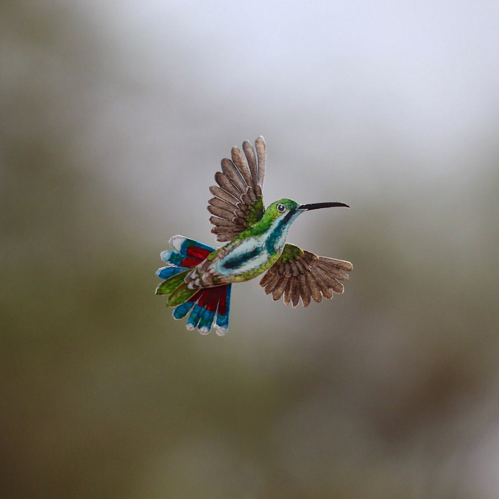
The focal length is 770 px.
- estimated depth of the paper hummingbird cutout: 40.1 cm
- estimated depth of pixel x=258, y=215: 41.9 cm
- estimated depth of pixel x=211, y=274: 40.2 cm
